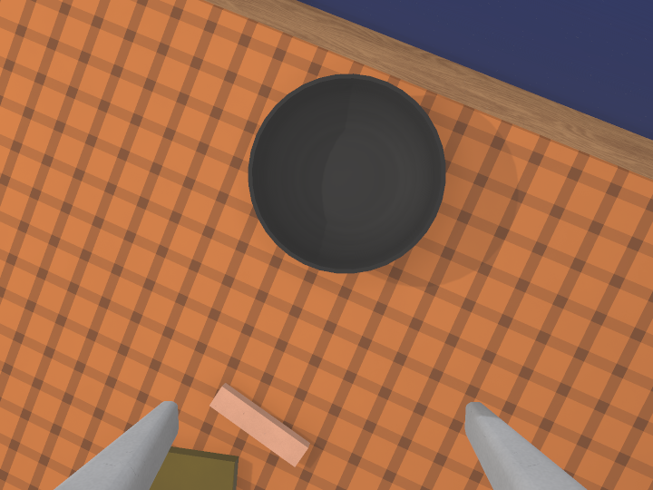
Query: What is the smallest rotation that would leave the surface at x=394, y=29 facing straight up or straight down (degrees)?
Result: 90
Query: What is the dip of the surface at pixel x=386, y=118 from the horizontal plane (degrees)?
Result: 41
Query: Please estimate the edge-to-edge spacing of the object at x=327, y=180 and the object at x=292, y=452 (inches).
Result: 5.0
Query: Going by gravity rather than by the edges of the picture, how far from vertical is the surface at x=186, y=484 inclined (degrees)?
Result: 90
